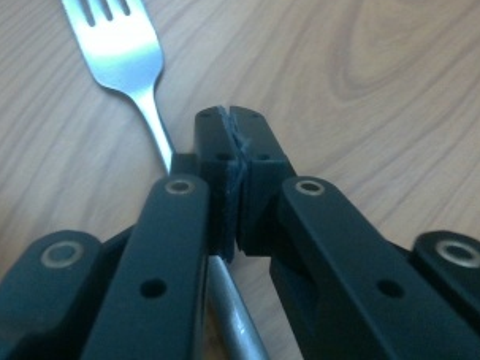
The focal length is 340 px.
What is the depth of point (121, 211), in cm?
10.3
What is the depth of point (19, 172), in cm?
10.0
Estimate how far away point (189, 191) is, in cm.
7.7
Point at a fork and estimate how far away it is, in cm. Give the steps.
Pixel: (121, 51)
Edge pixels: (97, 81), (162, 55)
Apparent size = √((162 − 97)² + (81 − 55)²) = 70 px
Physical size ≈ 2.2 cm
Depth = focal length × physical size / apparent size = 340 × 2.2 / 70 = 10.7 cm
